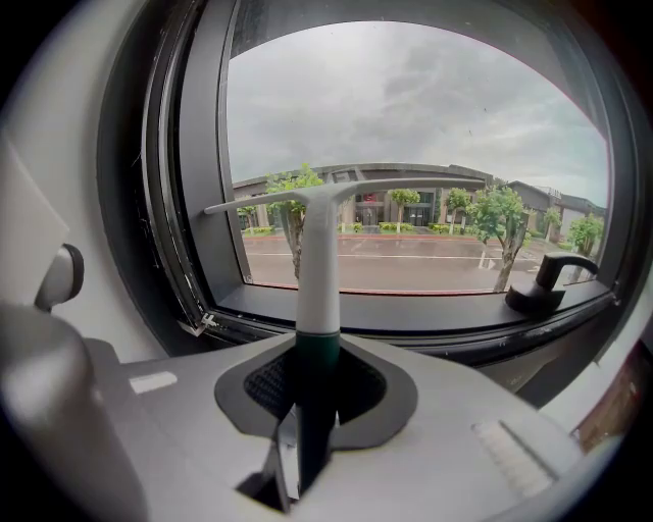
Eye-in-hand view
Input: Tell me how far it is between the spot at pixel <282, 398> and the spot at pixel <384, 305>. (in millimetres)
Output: 115 millimetres
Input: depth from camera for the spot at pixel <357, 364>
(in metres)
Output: 0.070 metres
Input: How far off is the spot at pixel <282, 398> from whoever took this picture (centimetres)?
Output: 7.1 centimetres
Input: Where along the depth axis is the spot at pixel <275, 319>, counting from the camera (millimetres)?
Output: 132 millimetres
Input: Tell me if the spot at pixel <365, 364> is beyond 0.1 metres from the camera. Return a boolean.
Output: false
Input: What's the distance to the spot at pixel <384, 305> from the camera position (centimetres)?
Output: 14.0 centimetres
